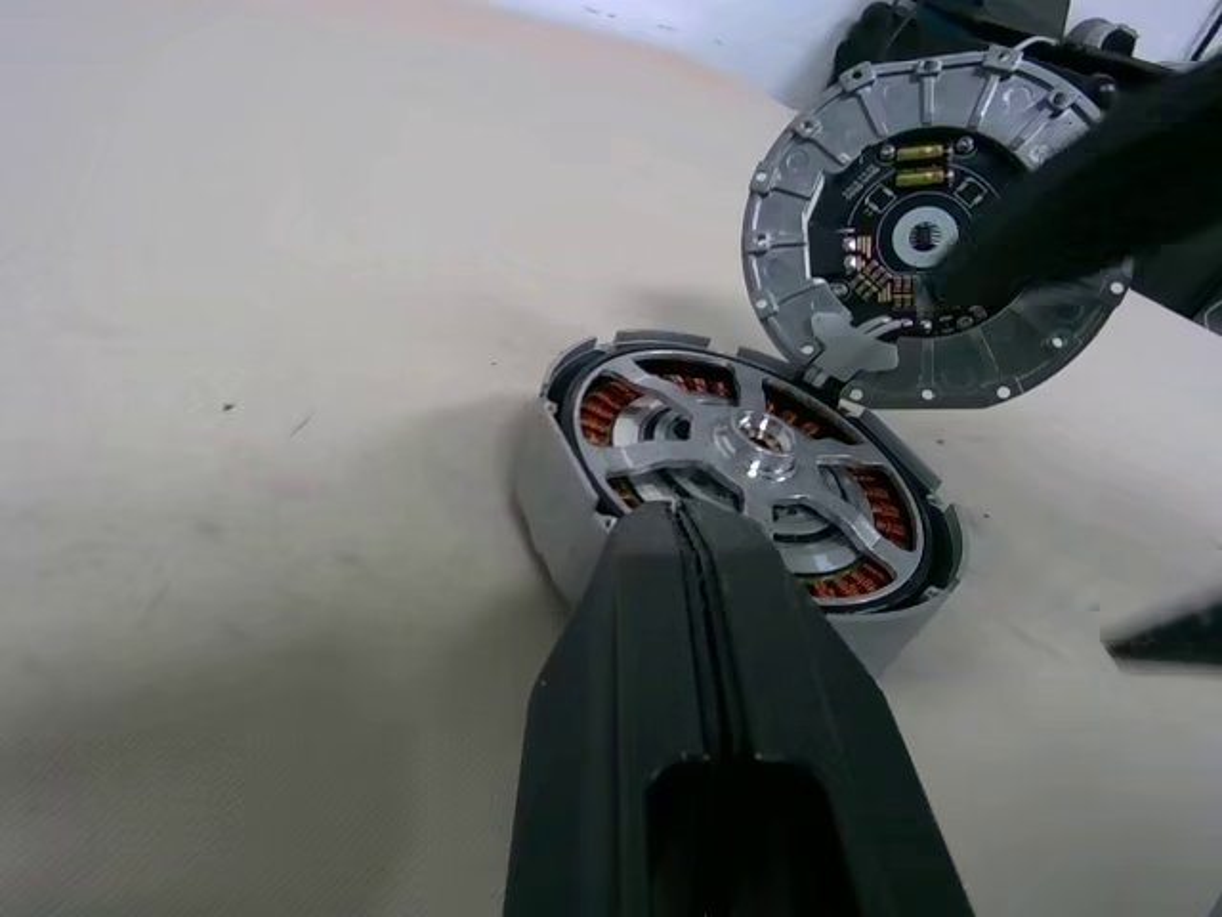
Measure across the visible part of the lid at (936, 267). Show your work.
True size ≈ 7.3 cm
Endpoints: (912, 61), (952, 405)
Size in the image = √((952 − 912)² + (405 − 61)²) = 346 px
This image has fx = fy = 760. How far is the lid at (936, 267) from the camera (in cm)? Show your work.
Distance = focal length × true size ÷ size in the image = 760 × 7.3 ÷ 346 = 16.0 cm
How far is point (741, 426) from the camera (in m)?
0.166
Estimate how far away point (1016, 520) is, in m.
0.231
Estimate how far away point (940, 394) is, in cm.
16.7
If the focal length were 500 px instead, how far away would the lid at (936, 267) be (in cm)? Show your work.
Distance = focal length × true size ÷ size in the image = 500 × 7.3 ÷ 346 = 10.5 cm
